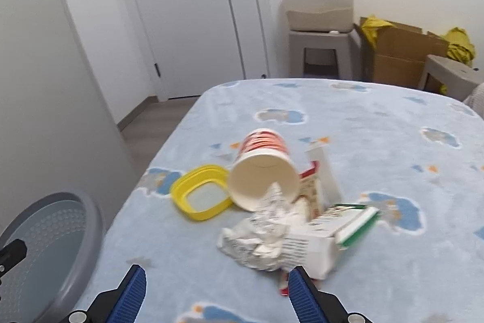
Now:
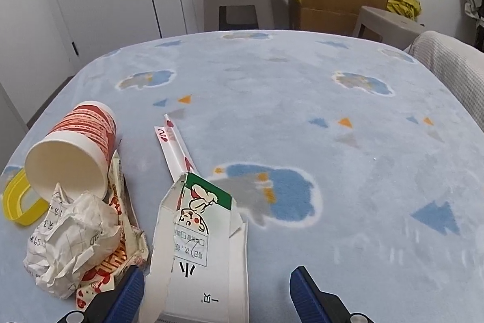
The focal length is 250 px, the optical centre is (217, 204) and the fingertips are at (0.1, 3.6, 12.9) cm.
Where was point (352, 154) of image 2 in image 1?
[439, 191]
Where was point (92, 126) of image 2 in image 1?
[286, 150]
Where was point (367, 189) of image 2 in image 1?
[449, 215]
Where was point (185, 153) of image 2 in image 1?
[338, 181]
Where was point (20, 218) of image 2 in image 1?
[198, 213]
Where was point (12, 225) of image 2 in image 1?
[179, 219]
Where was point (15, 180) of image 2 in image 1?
[179, 181]
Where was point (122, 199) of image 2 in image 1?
[320, 207]
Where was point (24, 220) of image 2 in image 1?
[200, 215]
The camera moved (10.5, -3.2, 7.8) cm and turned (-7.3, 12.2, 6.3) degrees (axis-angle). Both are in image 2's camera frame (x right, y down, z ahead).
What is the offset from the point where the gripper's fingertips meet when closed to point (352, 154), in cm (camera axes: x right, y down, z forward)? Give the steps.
In image 1: (439, 191)
Lens distortion: too large to triangulate
Estimated depth ≈ 19.0 cm
Right of the camera ≈ 11.6 cm
Down from the camera ≈ -4.4 cm
From the fingertips = (right, down, depth) − fingertips = (11.6, -4.4, 19.0) − (0.1, 3.6, 12.9) = (11.5, -8.0, 6.1) cm
Is that point where the fingertips would close? no
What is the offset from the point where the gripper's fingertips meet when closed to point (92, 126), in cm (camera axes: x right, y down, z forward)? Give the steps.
In image 1: (286, 150)
Lens distortion: too large to triangulate
Estimated depth ≈ 16.7 cm
Right of the camera ≈ -9.5 cm
Down from the camera ≈ -6.0 cm
From the fingertips = (right, down, depth) − fingertips = (-9.5, -6.0, 16.7) − (0.1, 3.6, 12.9) = (-9.6, -9.6, 3.8) cm
Is that point where the fingertips would close? no
